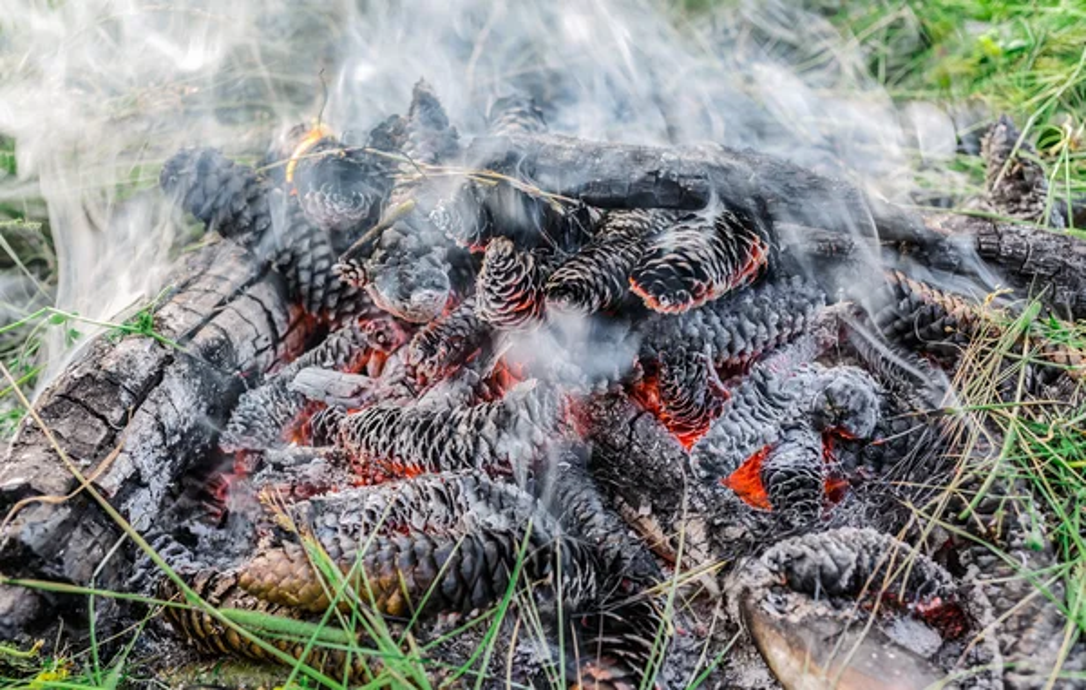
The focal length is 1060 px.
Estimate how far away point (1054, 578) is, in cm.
33.9
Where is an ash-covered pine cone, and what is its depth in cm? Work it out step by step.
Location: (426, 549)
Opposite edges: (241, 571), (585, 549)
Span in the image = √((585 - 241)² + (571 - 549)²) = 345 px
Physical span ≈ 11.5 cm
Depth = focal length × physical span / span in the image = 1060 × 11.5 / 345 = 35.3 cm
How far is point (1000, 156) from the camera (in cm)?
50.6
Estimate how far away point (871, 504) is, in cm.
39.7
